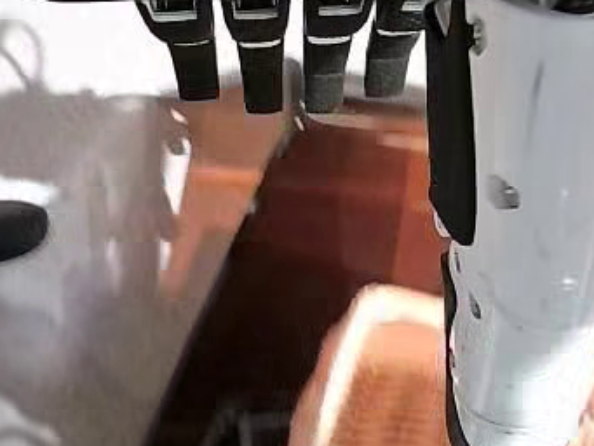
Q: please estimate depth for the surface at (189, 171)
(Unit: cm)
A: 57.3 cm
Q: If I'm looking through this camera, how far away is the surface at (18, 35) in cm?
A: 50.9 cm
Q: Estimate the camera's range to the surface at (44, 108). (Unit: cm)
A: 51.9 cm
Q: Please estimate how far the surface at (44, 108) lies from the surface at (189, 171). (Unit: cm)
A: 14.9 cm
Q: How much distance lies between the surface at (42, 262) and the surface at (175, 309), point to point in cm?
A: 13.1 cm
